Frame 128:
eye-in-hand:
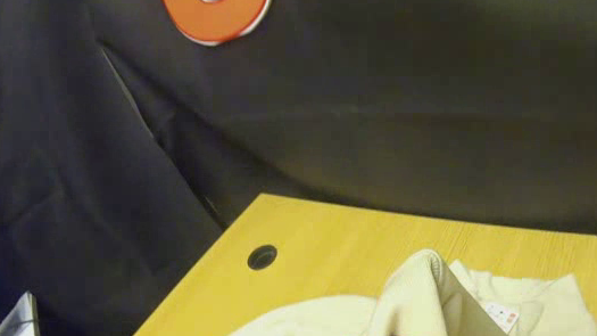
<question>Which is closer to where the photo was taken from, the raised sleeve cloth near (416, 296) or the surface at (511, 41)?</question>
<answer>The raised sleeve cloth near (416, 296).</answer>
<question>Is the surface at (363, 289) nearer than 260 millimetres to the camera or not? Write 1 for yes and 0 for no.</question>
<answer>0</answer>
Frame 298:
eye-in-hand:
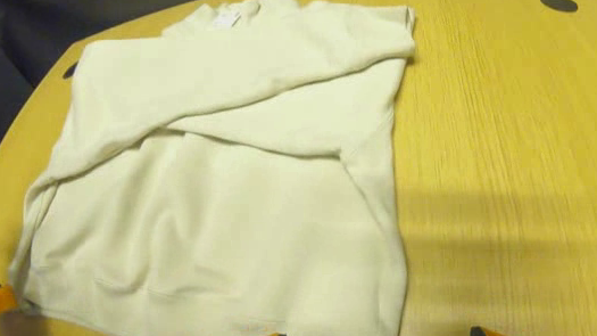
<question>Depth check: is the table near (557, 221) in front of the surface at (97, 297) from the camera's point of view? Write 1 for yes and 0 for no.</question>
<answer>1</answer>
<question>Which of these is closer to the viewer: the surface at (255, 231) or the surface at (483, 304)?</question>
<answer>The surface at (483, 304).</answer>
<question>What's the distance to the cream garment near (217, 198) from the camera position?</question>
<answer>Approx. 288 millimetres.</answer>
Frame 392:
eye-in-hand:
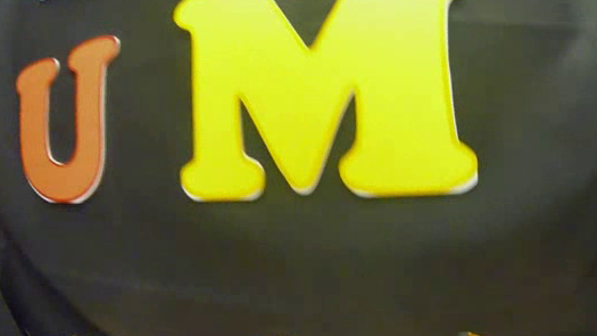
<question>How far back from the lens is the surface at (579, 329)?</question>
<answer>Approx. 350 millimetres.</answer>
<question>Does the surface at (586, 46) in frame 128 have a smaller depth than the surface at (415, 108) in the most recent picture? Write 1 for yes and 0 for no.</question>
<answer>1</answer>
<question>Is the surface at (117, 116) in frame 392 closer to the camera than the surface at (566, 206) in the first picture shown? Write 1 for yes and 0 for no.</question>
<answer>0</answer>
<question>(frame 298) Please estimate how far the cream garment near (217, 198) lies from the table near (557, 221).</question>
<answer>Approx. 255 millimetres.</answer>
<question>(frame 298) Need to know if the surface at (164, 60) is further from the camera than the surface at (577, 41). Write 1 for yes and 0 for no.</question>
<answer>1</answer>
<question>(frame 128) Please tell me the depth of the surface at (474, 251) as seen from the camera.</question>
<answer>Approx. 409 millimetres.</answer>
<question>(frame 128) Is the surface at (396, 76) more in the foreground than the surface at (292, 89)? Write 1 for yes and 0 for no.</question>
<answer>1</answer>
